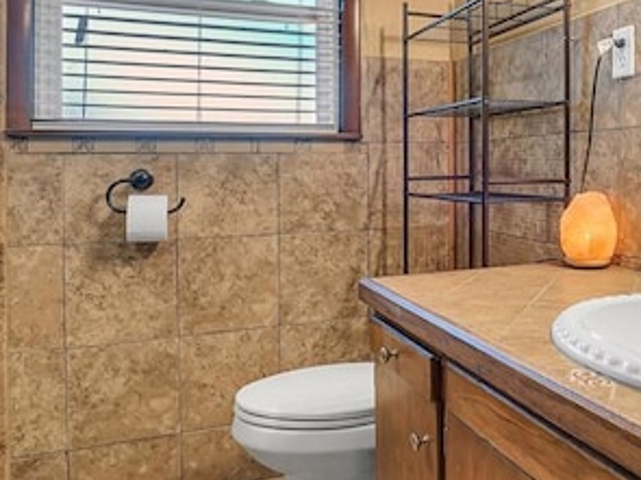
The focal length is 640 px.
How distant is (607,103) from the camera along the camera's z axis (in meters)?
1.47

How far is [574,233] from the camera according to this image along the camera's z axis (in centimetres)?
142

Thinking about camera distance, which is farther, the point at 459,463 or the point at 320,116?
the point at 320,116

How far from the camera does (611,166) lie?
147cm

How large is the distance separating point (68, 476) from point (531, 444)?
1729 mm

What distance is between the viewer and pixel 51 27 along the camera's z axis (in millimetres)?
2041

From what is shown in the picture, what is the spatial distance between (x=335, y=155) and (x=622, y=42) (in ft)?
3.47

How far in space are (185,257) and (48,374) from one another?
490mm

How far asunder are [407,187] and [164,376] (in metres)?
0.96

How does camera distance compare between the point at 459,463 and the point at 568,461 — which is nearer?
the point at 568,461

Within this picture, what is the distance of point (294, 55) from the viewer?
7.26 feet

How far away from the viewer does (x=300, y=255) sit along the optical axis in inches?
87.5

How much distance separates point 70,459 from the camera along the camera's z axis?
2.15 m

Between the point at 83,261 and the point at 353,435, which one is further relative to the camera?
the point at 83,261

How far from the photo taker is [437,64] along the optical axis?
7.45 feet

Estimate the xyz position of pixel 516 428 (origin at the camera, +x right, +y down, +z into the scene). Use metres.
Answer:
(0.25, 0.24, 0.82)

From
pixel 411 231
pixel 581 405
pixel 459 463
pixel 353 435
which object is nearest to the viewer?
pixel 581 405

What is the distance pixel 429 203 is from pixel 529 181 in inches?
23.0

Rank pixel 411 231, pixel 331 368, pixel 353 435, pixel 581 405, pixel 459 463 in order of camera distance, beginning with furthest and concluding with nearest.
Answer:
pixel 411 231, pixel 331 368, pixel 353 435, pixel 459 463, pixel 581 405

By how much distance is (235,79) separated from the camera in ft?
7.14

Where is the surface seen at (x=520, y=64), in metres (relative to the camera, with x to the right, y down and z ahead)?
(0.62, -0.55, 1.88)

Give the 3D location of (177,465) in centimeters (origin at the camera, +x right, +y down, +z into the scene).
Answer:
(-42, 69, 221)

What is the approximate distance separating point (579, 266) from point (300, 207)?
103 centimetres
